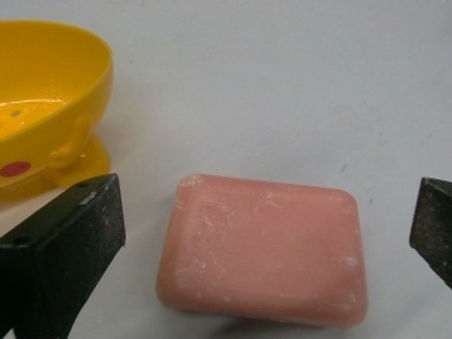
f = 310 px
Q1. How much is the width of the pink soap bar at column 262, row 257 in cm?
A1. 5.1 centimetres

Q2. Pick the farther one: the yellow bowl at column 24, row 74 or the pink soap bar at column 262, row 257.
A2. The yellow bowl

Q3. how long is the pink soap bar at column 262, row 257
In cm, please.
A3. 7.4 centimetres

